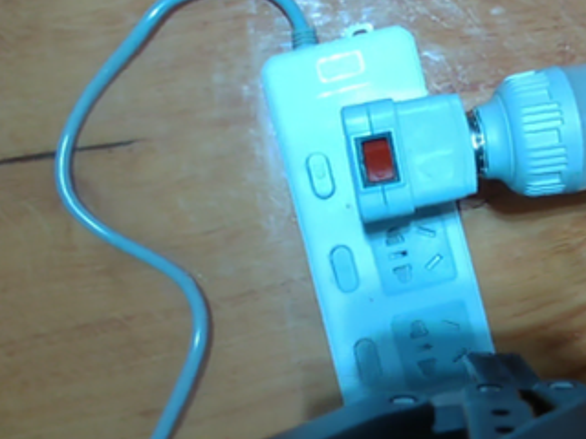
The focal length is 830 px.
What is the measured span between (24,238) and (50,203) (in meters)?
0.02

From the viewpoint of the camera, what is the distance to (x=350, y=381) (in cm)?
36.0

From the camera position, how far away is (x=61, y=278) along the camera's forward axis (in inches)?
15.89

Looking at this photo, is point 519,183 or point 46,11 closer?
point 519,183

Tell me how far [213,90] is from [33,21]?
0.09 metres

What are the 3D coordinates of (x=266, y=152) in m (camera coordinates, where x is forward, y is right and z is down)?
(0.395, -0.013, -0.032)

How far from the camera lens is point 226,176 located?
0.40m

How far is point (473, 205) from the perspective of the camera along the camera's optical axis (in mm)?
388

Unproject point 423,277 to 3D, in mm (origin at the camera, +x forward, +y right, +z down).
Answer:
(360, 57, 25)

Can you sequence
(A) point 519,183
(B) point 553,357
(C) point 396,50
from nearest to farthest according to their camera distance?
(A) point 519,183 < (C) point 396,50 < (B) point 553,357

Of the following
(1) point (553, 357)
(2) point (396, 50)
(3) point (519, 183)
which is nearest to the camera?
(3) point (519, 183)

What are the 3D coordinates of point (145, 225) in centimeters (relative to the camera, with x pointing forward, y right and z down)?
(40.0, -7.0, 0.3)

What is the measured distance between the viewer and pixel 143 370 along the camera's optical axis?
15.79 inches

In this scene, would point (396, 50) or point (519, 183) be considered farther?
point (396, 50)

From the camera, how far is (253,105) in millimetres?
395

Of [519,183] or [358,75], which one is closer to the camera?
[519,183]

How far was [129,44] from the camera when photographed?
39.7cm

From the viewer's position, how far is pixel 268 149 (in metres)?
0.40

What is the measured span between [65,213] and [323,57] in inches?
5.72

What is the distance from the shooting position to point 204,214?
39.8 cm

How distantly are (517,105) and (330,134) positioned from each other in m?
0.09

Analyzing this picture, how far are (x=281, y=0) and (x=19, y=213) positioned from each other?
0.16 metres

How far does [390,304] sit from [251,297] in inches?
2.83
